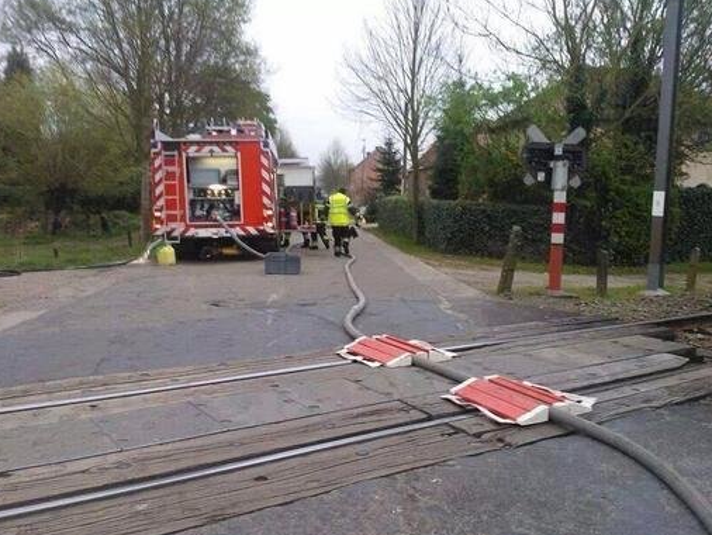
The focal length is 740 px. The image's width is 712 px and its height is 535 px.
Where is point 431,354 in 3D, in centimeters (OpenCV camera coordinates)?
(72, 83, 704)

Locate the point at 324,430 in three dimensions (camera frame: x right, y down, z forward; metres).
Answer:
(-0.21, 1.10, 4.96)

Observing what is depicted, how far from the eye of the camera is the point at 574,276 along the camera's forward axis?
1952cm

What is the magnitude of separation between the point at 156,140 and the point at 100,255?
4.80 metres

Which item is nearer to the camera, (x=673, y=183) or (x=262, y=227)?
(x=262, y=227)

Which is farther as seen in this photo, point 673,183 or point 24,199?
point 24,199

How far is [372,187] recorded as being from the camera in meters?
68.9

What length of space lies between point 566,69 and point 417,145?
10.4 m

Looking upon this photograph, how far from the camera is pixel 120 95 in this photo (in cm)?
2678

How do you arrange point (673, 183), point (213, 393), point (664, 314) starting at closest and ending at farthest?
point (213, 393) → point (664, 314) → point (673, 183)

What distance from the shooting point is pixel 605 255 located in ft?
42.4

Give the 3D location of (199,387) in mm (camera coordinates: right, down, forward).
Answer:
(-1277, 980, 5981)

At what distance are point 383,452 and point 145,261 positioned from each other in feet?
48.2

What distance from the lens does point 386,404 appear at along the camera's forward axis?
220 inches

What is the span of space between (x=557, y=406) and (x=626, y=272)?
18177mm

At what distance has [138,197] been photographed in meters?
40.3

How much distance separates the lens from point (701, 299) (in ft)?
42.8

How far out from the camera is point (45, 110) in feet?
103

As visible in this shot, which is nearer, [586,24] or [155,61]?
[586,24]

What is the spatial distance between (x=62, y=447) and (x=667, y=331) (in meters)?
7.21

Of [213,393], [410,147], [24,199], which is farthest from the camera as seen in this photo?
[24,199]

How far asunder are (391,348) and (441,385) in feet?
3.87

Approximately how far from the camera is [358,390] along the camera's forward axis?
597 centimetres
